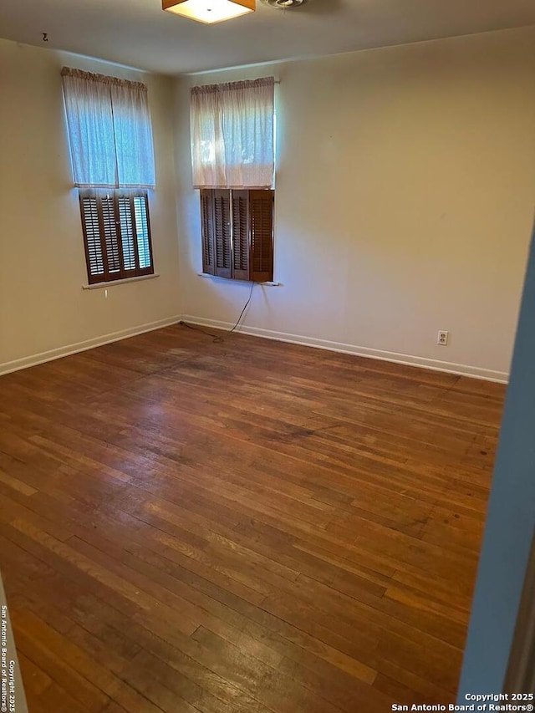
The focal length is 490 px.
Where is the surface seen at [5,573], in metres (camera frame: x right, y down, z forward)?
(-1.09, 0.90, 2.02)

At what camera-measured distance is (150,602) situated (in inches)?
73.8

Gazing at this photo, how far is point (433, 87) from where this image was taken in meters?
3.81

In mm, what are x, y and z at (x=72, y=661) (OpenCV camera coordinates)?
(-656, 1025, 1635)

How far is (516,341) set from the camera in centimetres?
69

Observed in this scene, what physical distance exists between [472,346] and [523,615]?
12.0ft

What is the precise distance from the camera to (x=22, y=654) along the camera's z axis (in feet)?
5.43

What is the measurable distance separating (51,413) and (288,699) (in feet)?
8.51

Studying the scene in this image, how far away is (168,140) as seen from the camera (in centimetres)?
526

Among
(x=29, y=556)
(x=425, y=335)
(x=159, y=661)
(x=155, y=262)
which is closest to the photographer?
(x=159, y=661)

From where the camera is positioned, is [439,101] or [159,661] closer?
[159,661]

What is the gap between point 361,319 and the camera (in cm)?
463

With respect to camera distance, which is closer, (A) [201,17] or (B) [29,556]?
(B) [29,556]

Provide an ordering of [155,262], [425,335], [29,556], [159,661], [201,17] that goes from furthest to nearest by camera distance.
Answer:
[155,262] > [425,335] > [201,17] > [29,556] > [159,661]

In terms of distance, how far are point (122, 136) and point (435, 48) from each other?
2844 mm

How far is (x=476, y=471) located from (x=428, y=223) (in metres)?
2.22

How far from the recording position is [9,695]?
1.13 metres

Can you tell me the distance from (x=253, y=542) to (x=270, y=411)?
54.5 inches

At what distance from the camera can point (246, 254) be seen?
16.7 feet

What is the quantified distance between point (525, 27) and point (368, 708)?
13.6 feet

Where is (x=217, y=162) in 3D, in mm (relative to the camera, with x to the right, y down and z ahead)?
(-505, -1969, 4941)

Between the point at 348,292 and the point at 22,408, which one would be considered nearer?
the point at 22,408

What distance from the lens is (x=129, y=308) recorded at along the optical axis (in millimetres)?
5230
